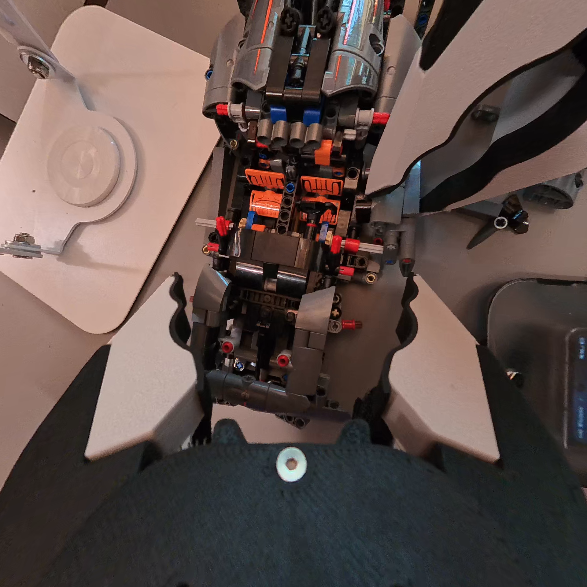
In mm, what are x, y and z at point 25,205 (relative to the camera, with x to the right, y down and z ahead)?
(-222, -73, 204)

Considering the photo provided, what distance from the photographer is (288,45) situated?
11.0 centimetres

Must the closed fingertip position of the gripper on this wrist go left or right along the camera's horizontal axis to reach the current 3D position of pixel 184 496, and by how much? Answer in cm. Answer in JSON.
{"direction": "left", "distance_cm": 2.0}

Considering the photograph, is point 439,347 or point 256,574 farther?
point 439,347

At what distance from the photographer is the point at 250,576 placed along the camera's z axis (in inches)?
1.45

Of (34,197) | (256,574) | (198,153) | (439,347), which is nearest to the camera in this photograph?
(256,574)

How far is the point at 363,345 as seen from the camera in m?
0.165

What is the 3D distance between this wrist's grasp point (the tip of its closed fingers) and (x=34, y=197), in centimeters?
22.8

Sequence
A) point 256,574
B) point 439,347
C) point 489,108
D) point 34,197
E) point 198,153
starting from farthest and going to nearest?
point 34,197 → point 198,153 → point 489,108 → point 439,347 → point 256,574

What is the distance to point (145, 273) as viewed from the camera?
18.8 centimetres

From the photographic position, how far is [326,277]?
134 mm

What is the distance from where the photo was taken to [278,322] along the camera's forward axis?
5.48 inches

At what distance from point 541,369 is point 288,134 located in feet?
0.594

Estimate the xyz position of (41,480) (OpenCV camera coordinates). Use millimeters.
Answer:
(-51, 38, 50)

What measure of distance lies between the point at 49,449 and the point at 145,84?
24.2 cm

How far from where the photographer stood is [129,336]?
0.086 m

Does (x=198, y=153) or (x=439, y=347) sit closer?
(x=439, y=347)

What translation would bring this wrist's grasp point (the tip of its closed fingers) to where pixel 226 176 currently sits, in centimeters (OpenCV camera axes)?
(-4.6, -6.4, 1.6)

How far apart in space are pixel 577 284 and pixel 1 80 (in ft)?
1.484

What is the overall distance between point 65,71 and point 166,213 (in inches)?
5.15

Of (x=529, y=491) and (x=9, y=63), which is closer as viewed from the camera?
(x=529, y=491)

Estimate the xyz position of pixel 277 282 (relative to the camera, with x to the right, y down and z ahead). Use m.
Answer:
(-0.008, -0.006, 0.132)

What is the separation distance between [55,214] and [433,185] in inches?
11.16

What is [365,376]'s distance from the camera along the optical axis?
0.165 m

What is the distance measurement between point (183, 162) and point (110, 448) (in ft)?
0.618

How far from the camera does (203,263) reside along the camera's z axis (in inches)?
7.26

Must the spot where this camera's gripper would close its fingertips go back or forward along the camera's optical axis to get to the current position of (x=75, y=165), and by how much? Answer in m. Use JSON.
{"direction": "forward", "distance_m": 0.036}
